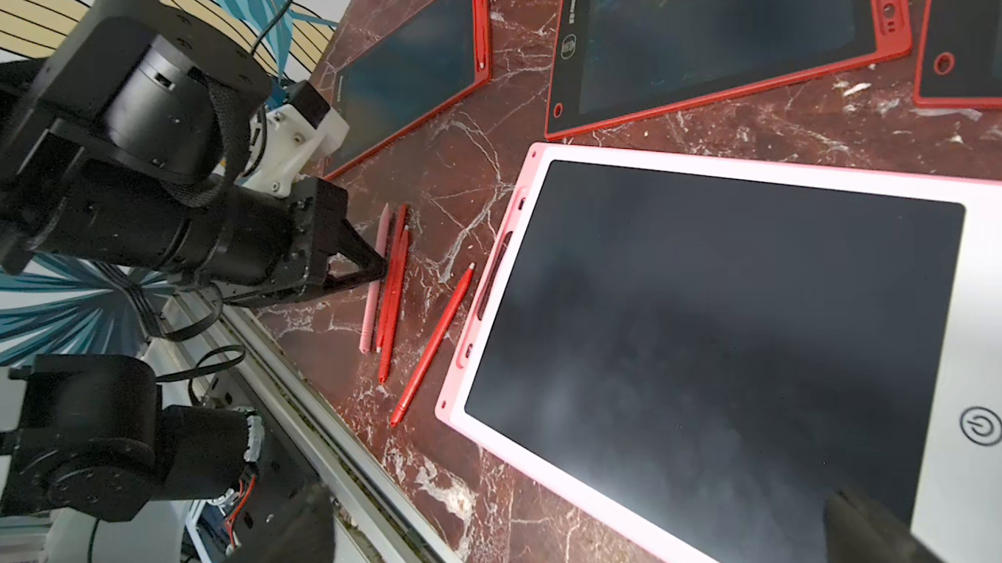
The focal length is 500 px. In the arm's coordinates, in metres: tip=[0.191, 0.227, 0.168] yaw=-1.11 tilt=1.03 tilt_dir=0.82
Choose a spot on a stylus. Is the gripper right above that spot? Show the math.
Stylus: pixel (463, 288)
Spot straight below the gripper: (757, 506)
Error right in the image ≈ -0.183 m
Error up in the image ≈ 0.126 m
Image right, in the arm's axes = (cos(yaw), sin(yaw)) = (cos(-1.11), sin(-1.11)) = (0.445, -0.896)
Image up, in the arm's axes = (-sin(yaw), cos(yaw)) = (0.896, 0.445)
Move = error right × image right + error up × image up = -0.183 × (0.445, -0.896) + 0.126 × (0.896, 0.445) = (0.031, 0.220) m
Goal = tip + move = (0.191, 0.227) + (0.031, 0.220) = (0.222, 0.447) m
Distance to move = √(0.031² + 0.220²) = 0.222 m
Lined up (within 0.02 m)? 0.222 ≥ 0.02, so no
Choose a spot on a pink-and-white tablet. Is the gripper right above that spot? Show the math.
Pink-and-white tablet: pixel (741, 337)
Spot straight below the gripper: (757, 506)
Error right in the image ≈ 0.005 m, ignoring height (the point only appears left of the landing spot because of the viewpoint)
Error up in the image ≈ 0.068 m
Image right, in the arm's axes = (cos(yaw), sin(yaw)) = (cos(-1.11), sin(-1.11)) = (0.445, -0.896)
Image up, in the arm's axes = (-sin(yaw), cos(yaw)) = (0.896, 0.445)
Move = error right × image right + error up × image up = 0.005 × (0.445, -0.896) + 0.068 × (0.896, 0.445) = (0.063, 0.026) m
Goal = tip + move = (0.191, 0.227) + (0.063, 0.026) = (0.254, 0.253) m
Distance to move = √(0.063² + 0.026²) = 0.068 m
Lined up (within 0.02 m)? 0.068 ≥ 0.02, so no
